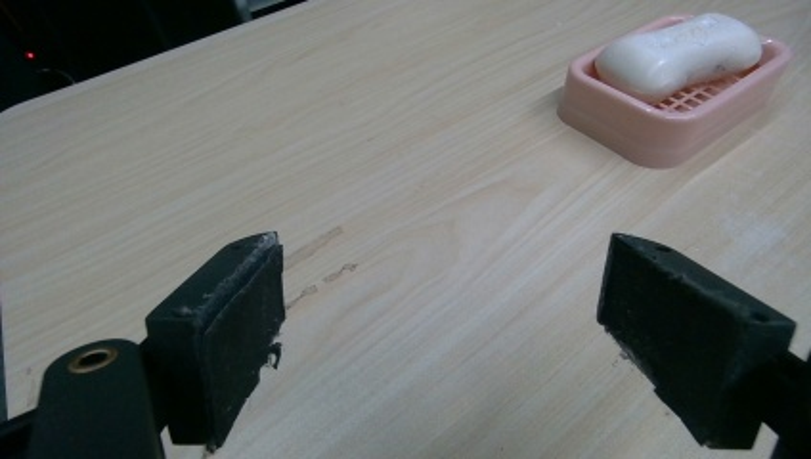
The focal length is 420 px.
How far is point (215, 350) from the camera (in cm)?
6.5
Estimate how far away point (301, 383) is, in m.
0.18
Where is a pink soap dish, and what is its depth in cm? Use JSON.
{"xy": [660, 132], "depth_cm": 22.9}
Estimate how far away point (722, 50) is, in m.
0.24
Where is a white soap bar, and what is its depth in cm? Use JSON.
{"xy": [678, 56], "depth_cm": 23.4}
